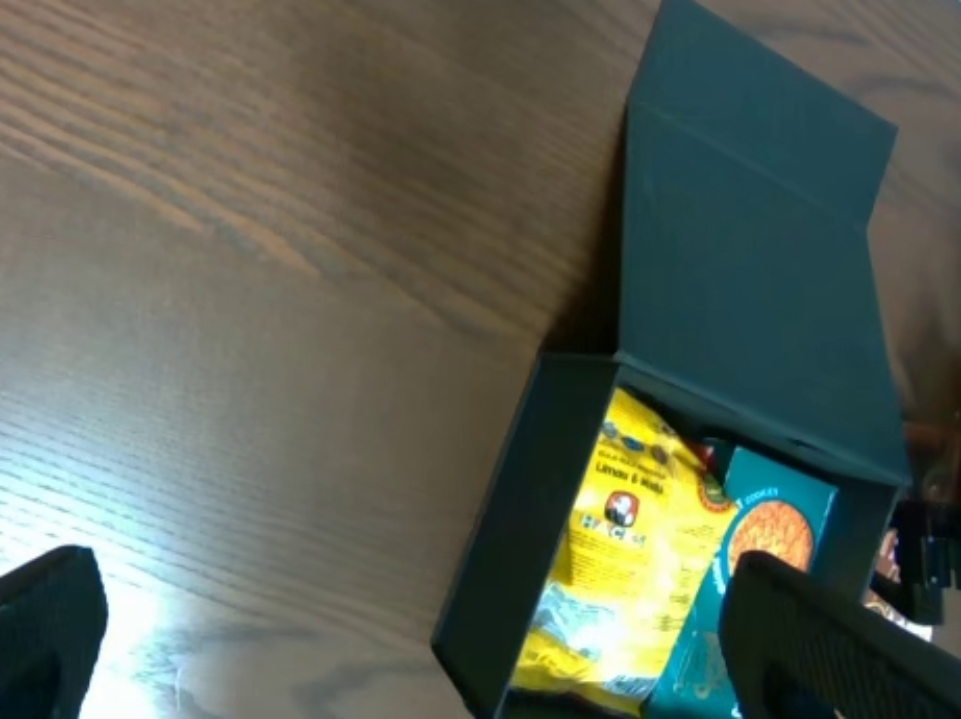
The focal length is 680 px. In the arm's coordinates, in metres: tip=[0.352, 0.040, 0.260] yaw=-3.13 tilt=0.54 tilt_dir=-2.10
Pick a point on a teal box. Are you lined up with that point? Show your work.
Teal box: pixel (784, 499)
Spot straight below the gripper: (255, 407)
Gap right in the image ≈ 0.292 m
Gap up in the image ≈ -0.053 m
Image right, in the arm's axes = (cos(yaw), sin(yaw)) = (cos(-3.13), sin(-3.13)) = (-1.000, -0.012)
Image up, in the arm's axes = (-sin(yaw), cos(yaw)) = (0.012, -1.000)
Move = gap right * image right + gap up * image up = 0.292 * (-1.000, -0.012) + (-0.053) * (0.012, -1.000) = (-0.293, 0.049) m
Target = tip + move = (0.352, 0.040) + (-0.293, 0.049) = (0.059, 0.089) m
Distance to move = sqrt((-0.293)^2 + 0.049^2) = 0.297 m
Lined up (within 0.02 m)? 0.297 >= 0.02, so no
